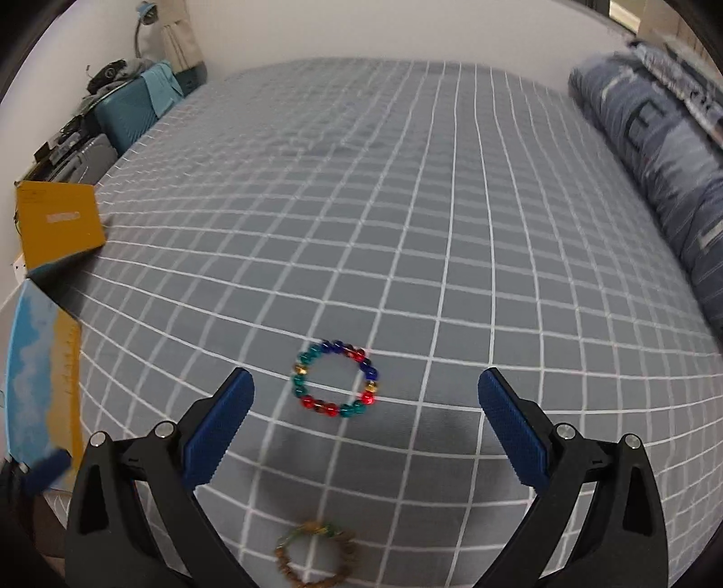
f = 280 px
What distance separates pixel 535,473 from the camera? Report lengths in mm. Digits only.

57

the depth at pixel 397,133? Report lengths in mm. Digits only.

451

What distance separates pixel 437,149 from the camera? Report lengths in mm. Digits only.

421

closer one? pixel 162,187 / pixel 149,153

pixel 162,187

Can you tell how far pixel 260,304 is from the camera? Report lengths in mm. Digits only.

244

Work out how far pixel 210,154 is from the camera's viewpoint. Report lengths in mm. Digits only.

457

